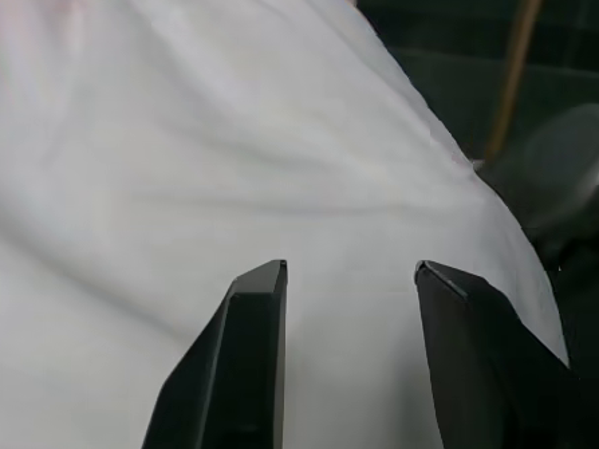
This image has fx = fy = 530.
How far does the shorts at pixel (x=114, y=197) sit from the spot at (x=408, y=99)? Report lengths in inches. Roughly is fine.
Roughly 5 inches.
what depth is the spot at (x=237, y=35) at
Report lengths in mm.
Estimated at 234 millimeters.
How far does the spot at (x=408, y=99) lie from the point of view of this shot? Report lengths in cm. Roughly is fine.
Roughly 21 centimeters.
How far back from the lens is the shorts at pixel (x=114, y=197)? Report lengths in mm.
186 millimeters or so.
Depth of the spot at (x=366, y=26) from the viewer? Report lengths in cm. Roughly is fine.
24 centimeters.
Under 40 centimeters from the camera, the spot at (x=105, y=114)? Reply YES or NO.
YES
